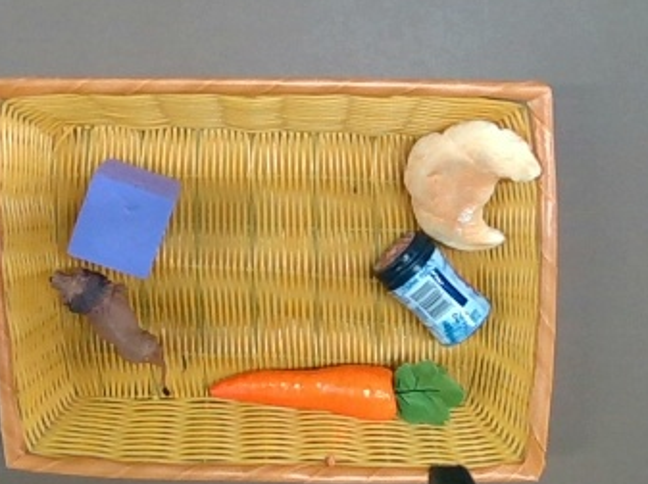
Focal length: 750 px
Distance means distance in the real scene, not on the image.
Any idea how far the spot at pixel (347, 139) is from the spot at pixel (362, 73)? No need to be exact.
About 2 inches.
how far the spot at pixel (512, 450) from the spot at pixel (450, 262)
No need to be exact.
About 6 inches.
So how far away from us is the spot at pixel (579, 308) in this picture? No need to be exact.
About 24 inches.
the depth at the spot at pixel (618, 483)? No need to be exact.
About 25 inches.
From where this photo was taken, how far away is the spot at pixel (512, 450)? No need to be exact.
About 22 inches.
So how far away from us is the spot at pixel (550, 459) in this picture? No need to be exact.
About 25 inches.
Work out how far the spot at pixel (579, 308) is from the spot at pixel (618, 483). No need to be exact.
About 6 inches.
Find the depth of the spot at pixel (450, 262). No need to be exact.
About 23 inches.
